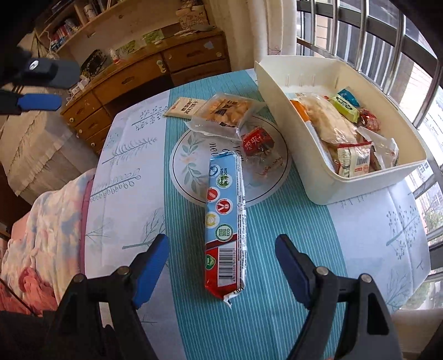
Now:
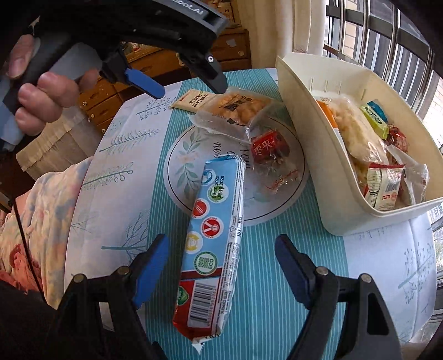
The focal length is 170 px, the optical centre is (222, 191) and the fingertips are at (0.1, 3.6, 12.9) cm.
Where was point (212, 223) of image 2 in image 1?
[223, 203]
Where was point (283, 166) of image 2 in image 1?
[269, 155]
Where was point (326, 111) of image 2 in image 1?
[298, 108]
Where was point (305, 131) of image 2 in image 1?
[284, 125]
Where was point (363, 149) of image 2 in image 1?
[331, 135]
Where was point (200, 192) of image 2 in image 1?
[210, 182]
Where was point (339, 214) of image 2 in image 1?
[318, 187]
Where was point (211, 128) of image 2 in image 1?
[207, 131]
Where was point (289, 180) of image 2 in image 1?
[276, 166]
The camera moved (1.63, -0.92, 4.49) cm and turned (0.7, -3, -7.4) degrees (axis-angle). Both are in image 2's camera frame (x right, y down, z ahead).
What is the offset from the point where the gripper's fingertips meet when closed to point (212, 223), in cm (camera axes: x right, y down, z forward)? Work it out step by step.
Match in image 1: (223, 203)
Lens distortion: small
With the camera's turn undone = (223, 203) rotated by (-0.7, 3, 7.4) degrees = (230, 206)
Shift in x = 230 − 212 = 18 px
Pixels from centre = 230 − 222 = 8 px
Depth = (focal length × move right − pixels from centre × move ahead) / shift = (170 × 1.63 − 8 × 4.49) / 18 = (277.1 − 35.92) / 18 = 241.18 / 18 = 13.4 cm
Right of the camera = (x − centre x) × depth / focal length = (212 − 222) × 13.4 / 170 = -0.8 cm
Down from the camera = (y − centre y) × depth / focal length = (223 − 191) × 13.4 / 170 = 2.5 cm
From the fingertips = (right, down, depth) − fingertips = (-0.8, 2.5, 13.4) − (0.1, 3.6, 12.9) = (-0.9, -1.1, 0.5) cm
Between the fingers? maybe
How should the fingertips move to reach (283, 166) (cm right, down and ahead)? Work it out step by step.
Match in image 1: (269, 155)
Lens distortion: small
With the camera's turn undone = (269, 155) rotated by (-0.7, 3, 7.4) degrees = (283, 164)
Shift in y = 164 − 166 = -2 px, too small to triangulate
Estimated depth ≈ 18.9 cm
Right of the camera ≈ 7.1 cm
Down from the camera ≈ -2.9 cm
From the fingertips = (right, down, depth) − fingertips = (7.1, -2.9, 18.9) − (0.1, 3.6, 12.9) = (7.0, -6.5, 6.0) cm
Between the fingers? no
